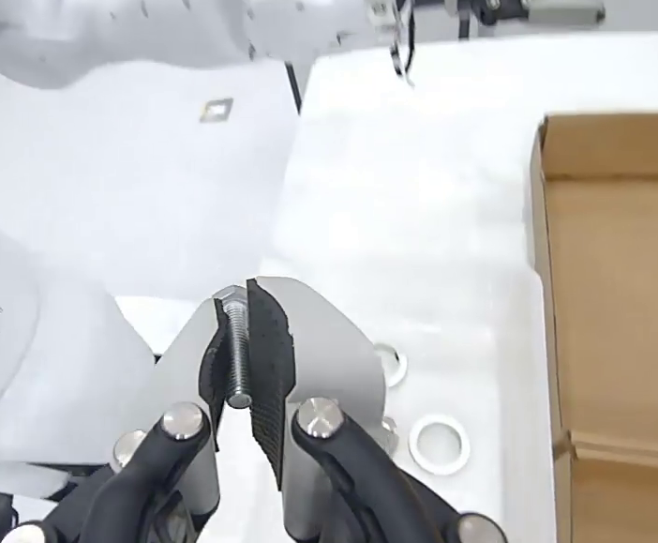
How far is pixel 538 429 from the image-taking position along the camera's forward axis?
367 mm

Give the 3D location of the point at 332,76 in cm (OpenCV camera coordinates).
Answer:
(-0.4, -28.6, 69.0)

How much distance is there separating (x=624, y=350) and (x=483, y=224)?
7.02 inches

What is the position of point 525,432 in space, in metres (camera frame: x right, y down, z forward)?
(0.161, 0.136, 0.383)

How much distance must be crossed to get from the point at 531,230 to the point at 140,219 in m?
1.32

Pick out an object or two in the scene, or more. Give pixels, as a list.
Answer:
- threaded metal bolt (236, 352)

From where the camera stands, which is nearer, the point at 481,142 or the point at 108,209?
the point at 481,142

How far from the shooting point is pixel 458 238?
49.7cm

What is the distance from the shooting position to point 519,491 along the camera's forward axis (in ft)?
1.18

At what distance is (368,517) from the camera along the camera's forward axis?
71mm

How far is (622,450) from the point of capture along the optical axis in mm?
310

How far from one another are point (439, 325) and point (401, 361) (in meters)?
0.05

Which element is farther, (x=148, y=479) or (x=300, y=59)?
(x=300, y=59)

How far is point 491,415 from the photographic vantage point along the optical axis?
0.40m

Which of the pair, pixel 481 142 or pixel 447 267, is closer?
pixel 447 267

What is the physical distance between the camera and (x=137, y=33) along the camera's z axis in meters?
0.42

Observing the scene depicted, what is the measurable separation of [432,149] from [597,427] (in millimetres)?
350

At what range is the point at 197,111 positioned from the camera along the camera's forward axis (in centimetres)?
170.2
